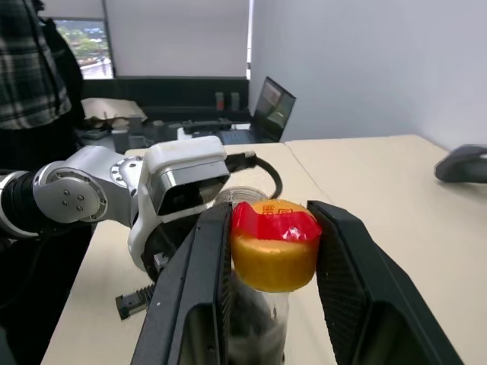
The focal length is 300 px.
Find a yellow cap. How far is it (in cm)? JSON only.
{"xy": [274, 244], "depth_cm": 8.0}
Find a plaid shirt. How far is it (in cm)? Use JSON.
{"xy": [35, 68], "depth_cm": 64.4}
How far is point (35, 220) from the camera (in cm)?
26.1
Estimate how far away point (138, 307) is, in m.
0.33
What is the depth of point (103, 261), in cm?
38.8
